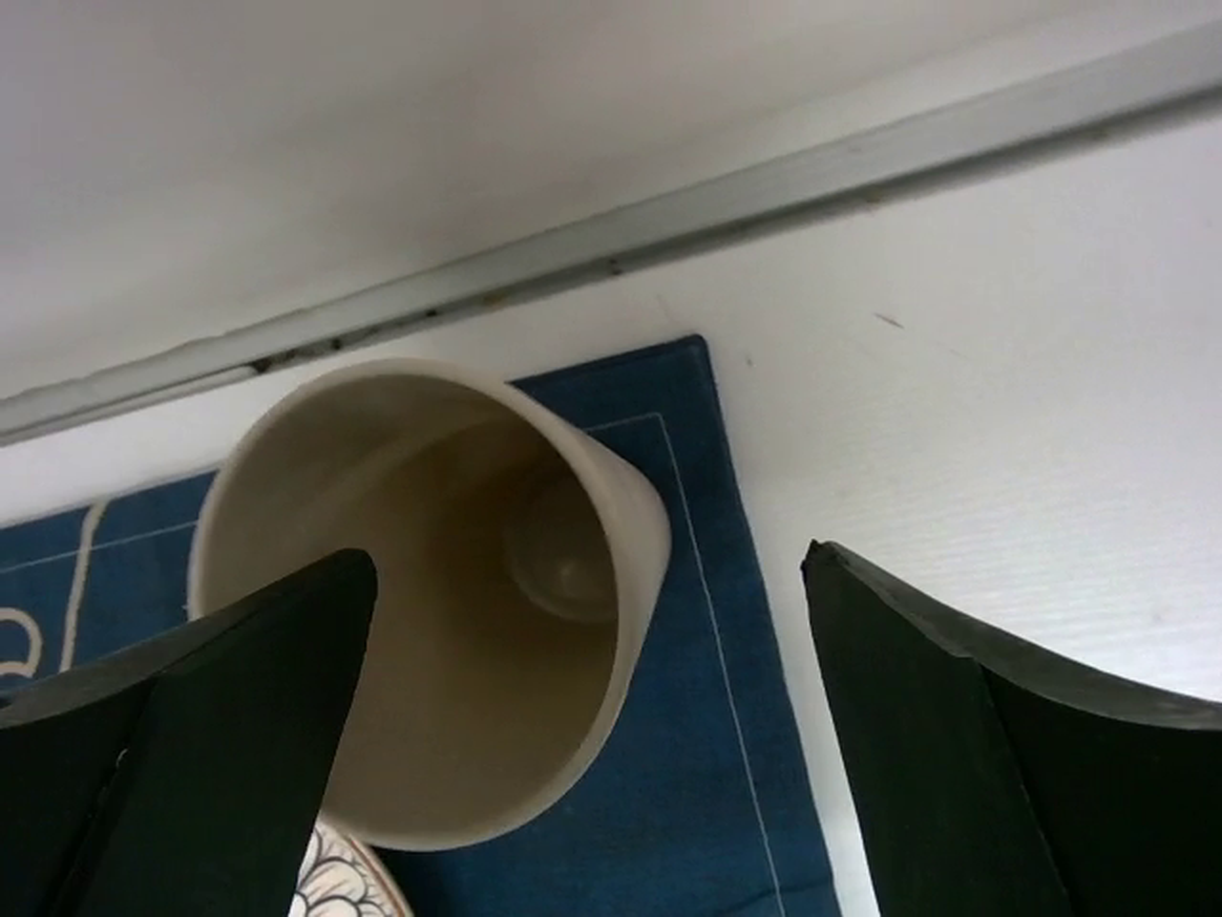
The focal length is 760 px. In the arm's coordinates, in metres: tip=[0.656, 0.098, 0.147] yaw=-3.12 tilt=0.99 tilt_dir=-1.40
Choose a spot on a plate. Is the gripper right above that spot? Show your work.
Plate: pixel (346, 879)
Where the gripper would land: (655, 554)
Error right in the picture ≈ -0.116 m
Error up in the picture ≈ -0.113 m
Picture right, in the arm's axes = (cos(yaw), sin(yaw)) = (cos(-3.12), sin(-3.12)) = (-1.000, -0.022)
Picture up, in the arm's axes = (-sin(yaw), cos(yaw)) = (0.022, -1.000)
Move = error right · picture right + error up · picture up = -0.116 · (-1.000, -0.022) + (-0.113) · (0.022, -1.000) = (0.114, 0.116) m
Goal = tip + move = (0.656, 0.098) + (0.114, 0.116) = (0.770, 0.214) m
Length of the move = √(0.114² + 0.116²) = 0.163 m
Lined up (within 0.02 m)? 0.163 ≥ 0.02, so no
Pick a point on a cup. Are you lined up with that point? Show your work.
Cup: pixel (516, 539)
Where the gripper would land: (655, 554)
Error right in the picture ≈ -0.054 m
Error up in the picture ≈ 0.005 m
Picture right, in the arm's axes = (cos(yaw), sin(yaw)) = (cos(-3.12), sin(-3.12)) = (-1.000, -0.022)
Picture up, in the arm's axes = (-sin(yaw), cos(yaw)) = (0.022, -1.000)
Move = error right · picture right + error up · picture up = -0.054 · (-1.000, -0.022) + 0.005 · (0.022, -1.000) = (0.054, -0.004) m
Goal = tip + move = (0.656, 0.098) + (0.054, -0.004) = (0.710, 0.094) m
Length of the move = √(0.054² + (-0.004)²) = 0.054 m
Lined up (within 0.02 m)? 0.054 ≥ 0.02, so no
